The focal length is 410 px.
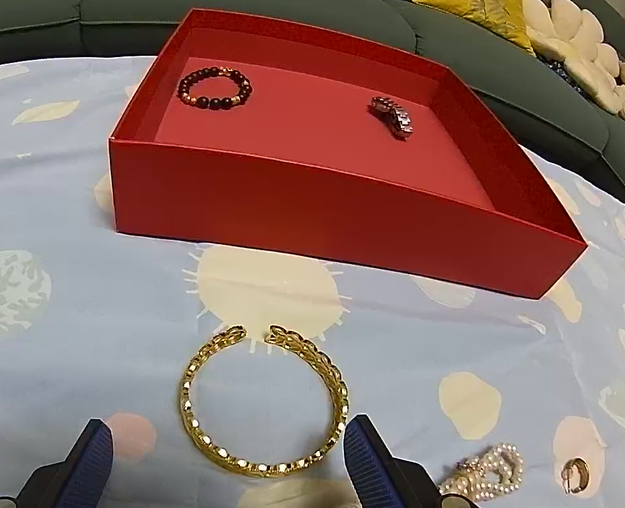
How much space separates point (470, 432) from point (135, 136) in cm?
19.5

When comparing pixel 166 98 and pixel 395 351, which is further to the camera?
pixel 166 98

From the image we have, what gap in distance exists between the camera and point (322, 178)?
0.157 metres

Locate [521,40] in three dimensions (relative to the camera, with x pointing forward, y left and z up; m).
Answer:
(1.060, -0.693, 0.693)

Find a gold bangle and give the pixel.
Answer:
[264, 401]

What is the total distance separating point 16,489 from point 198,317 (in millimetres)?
93

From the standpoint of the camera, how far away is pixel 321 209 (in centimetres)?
16.9

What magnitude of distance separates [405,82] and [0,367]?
381 mm

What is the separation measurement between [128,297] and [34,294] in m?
0.040

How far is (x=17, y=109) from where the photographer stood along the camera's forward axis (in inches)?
8.76

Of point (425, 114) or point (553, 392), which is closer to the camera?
point (553, 392)

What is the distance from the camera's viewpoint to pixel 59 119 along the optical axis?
22.0 cm

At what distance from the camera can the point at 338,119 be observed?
0.303 m

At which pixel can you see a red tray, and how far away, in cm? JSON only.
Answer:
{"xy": [313, 209], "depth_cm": 16.8}

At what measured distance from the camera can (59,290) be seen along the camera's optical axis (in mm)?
141

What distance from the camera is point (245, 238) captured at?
17.8cm

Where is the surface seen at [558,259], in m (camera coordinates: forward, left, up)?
(0.198, -0.137, 0.003)

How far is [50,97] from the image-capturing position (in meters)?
0.239

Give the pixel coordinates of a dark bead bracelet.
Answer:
(215, 87)
